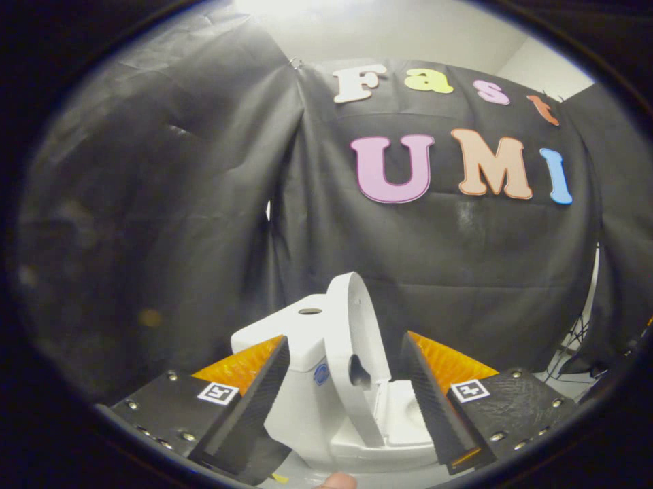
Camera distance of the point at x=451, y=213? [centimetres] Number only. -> 68.7
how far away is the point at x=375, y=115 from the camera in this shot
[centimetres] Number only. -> 79.1
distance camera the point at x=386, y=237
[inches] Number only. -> 29.9
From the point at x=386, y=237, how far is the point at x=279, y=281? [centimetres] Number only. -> 40.5
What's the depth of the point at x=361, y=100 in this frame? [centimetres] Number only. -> 81.4
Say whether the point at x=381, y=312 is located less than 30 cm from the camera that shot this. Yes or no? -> no
